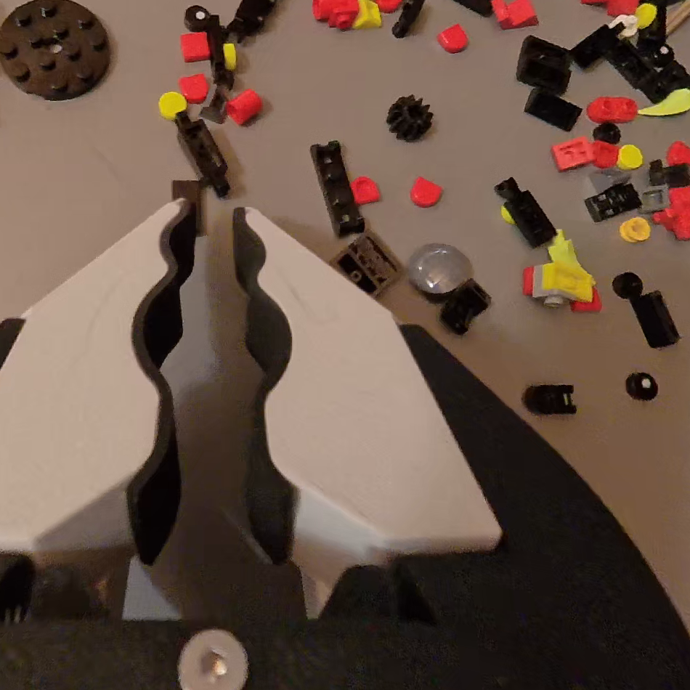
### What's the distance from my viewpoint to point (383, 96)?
7.2in

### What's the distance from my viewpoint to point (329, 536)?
2.9in

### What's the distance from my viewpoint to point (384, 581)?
2.6in

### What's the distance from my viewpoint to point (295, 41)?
6.9in

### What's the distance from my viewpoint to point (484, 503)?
3.0in

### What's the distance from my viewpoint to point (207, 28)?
6.3in

